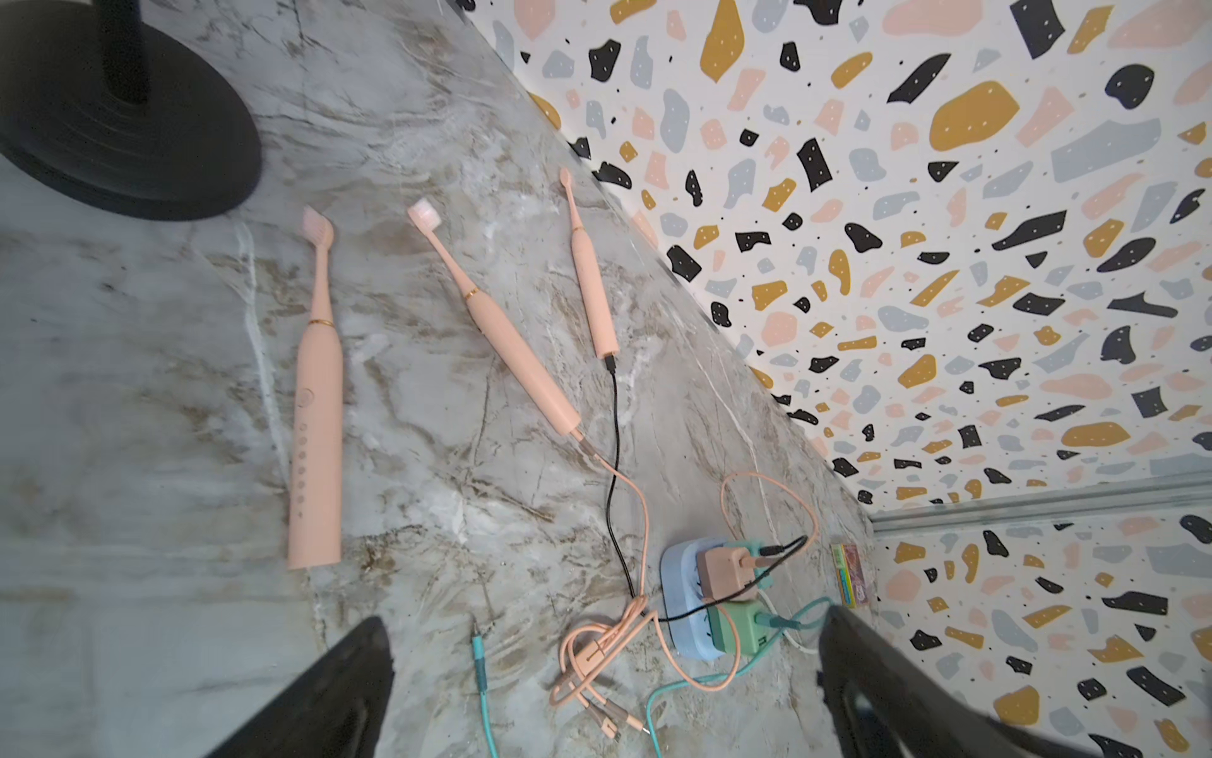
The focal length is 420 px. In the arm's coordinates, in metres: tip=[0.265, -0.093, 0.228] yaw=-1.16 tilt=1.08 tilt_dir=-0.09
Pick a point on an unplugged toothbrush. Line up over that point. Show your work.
Unplugged toothbrush: pixel (314, 408)
Spot straight below the gripper: (344, 610)
Gap right in the picture: about -0.042 m
Gap up in the picture: about 0.099 m
Picture right, in the arm's axes = (cos(yaw), sin(yaw)) = (cos(-1.16), sin(-1.16)) = (0.399, -0.917)
Picture up, in the arm's axes = (-sin(yaw), cos(yaw)) = (0.917, 0.399)
Move = gap right * picture right + gap up * picture up = -0.042 * (0.399, -0.917) + 0.099 * (0.917, 0.399) = (0.074, 0.078) m
Target = tip + move = (0.265, -0.093) + (0.074, 0.078) = (0.339, -0.015) m
Length of the move = sqrt(0.074^2 + 0.078^2) = 0.108 m
Lined up before moving (within 0.02 m)? 0.108 >= 0.02, so no
